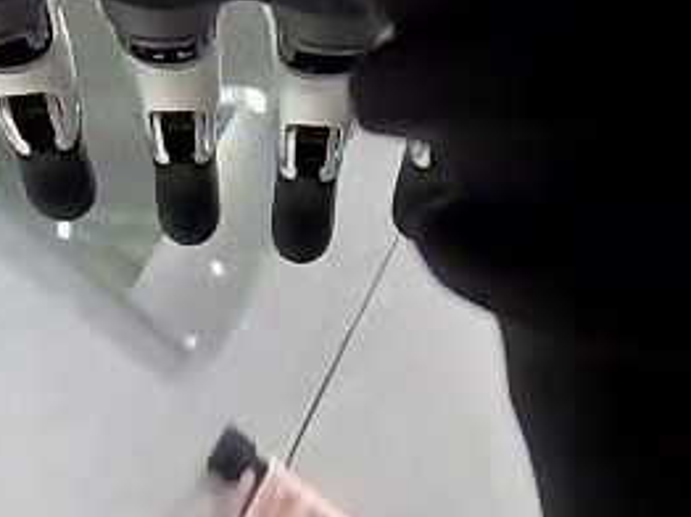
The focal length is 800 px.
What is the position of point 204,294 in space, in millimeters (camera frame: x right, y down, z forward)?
(-156, 41, 860)

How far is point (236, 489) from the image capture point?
2.953 feet

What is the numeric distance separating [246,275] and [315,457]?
0.962ft

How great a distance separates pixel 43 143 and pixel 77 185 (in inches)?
0.98

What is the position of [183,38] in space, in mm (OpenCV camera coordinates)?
(-26, -34, 125)

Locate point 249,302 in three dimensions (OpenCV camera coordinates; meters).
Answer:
(-0.113, 0.053, 0.919)

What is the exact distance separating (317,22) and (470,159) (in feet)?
0.215

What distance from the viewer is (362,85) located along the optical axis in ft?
0.199

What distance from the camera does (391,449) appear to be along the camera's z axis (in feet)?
3.983

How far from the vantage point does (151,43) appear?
126 mm

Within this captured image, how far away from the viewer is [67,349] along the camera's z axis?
72.3 cm

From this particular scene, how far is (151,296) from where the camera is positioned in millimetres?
800

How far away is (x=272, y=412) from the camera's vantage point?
38.40 inches

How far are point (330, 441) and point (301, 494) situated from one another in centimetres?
13.6

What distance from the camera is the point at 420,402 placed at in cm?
126.7

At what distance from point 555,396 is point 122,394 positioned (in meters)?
0.771

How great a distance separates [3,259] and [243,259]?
303 millimetres

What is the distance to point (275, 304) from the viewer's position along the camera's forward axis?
3.153 feet
